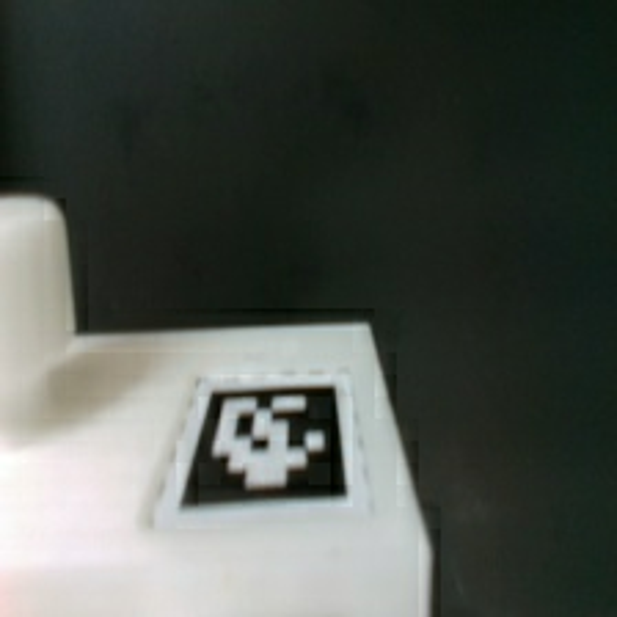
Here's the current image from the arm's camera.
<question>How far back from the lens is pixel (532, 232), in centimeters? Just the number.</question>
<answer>13.5</answer>
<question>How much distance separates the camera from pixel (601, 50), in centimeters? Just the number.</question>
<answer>12.7</answer>
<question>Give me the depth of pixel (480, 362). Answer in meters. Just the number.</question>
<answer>0.141</answer>
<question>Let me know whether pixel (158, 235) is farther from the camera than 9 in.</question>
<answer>no</answer>
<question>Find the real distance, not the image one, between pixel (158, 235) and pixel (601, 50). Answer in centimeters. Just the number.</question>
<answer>13.6</answer>
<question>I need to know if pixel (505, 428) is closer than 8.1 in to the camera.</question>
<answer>yes</answer>
